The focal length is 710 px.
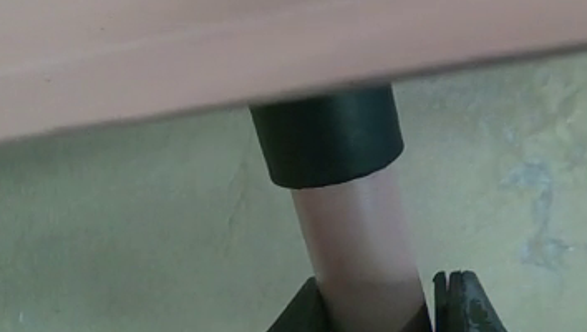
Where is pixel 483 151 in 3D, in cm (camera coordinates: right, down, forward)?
(9.1, -0.7, 33.2)

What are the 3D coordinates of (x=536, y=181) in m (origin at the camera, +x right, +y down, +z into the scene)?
(0.121, 0.008, 0.341)

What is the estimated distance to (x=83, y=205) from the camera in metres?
0.268

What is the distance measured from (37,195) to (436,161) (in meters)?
0.162

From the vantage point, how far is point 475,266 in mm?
321

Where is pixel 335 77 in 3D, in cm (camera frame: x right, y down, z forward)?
(0.6, -1.1, 9.1)

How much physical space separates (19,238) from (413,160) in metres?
0.158

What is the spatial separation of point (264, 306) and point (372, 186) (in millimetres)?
176

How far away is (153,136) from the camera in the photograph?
279 millimetres

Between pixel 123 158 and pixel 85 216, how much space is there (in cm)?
2.4

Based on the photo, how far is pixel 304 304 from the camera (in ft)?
0.427

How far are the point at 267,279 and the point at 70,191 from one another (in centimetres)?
7.8

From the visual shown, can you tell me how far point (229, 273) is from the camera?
0.281 m

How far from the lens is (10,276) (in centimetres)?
25.6

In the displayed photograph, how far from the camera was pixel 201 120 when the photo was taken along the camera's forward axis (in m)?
0.287

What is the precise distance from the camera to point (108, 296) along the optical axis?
26.5 centimetres

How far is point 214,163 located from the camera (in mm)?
286
